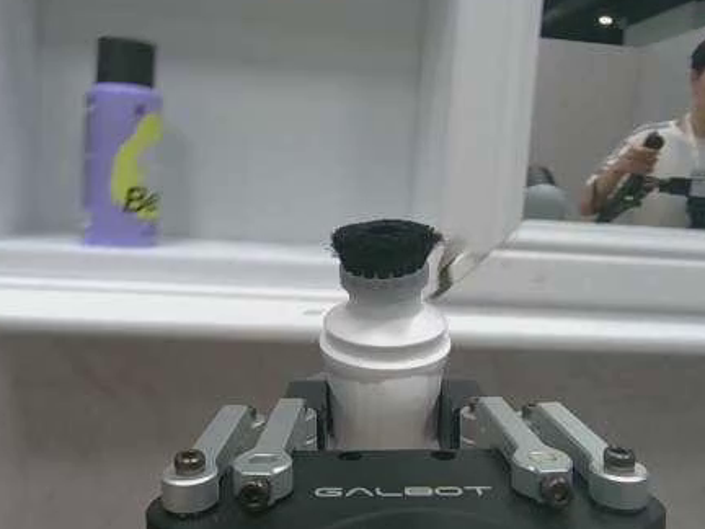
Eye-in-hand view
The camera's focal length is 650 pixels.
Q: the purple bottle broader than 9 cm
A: No
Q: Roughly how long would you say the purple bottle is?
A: From one end to the other, the purple bottle is roughly 11.8 cm.
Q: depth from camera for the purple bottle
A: The scene depth at the purple bottle is 36.8 cm.
